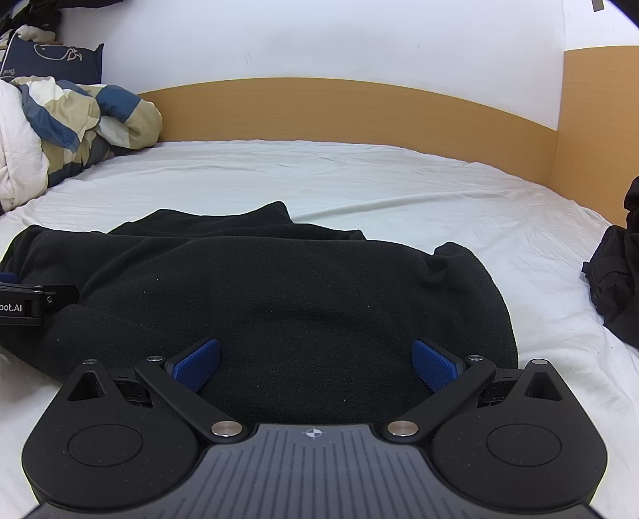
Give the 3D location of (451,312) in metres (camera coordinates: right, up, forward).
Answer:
(0.080, -0.026, 0.163)

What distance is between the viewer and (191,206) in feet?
1.32

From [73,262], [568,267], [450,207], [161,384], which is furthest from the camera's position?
[450,207]

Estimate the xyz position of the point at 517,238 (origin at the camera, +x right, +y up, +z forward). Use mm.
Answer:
(295, 45, 364)

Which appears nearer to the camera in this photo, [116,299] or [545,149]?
[116,299]

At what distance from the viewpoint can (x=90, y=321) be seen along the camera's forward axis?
132mm

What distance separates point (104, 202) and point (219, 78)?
698mm

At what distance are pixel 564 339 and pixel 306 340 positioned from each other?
0.734 ft

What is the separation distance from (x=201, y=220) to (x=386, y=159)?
56.0 centimetres

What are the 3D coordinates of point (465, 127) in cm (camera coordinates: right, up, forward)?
(48.1, 45.3, 79.7)

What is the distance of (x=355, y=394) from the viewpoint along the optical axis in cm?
12.2

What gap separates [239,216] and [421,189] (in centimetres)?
36.3

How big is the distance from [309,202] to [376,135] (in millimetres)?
583

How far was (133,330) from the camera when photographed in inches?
5.42

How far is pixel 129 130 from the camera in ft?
2.58

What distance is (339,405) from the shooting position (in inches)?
4.53

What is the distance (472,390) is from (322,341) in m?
0.09

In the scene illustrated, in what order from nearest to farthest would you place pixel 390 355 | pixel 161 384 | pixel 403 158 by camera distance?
pixel 161 384 → pixel 390 355 → pixel 403 158

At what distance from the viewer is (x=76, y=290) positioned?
168mm

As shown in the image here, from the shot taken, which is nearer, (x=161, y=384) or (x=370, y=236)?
(x=161, y=384)

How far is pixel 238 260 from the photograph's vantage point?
0.18 meters

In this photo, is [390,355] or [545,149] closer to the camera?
[390,355]

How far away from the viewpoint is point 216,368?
12.5cm
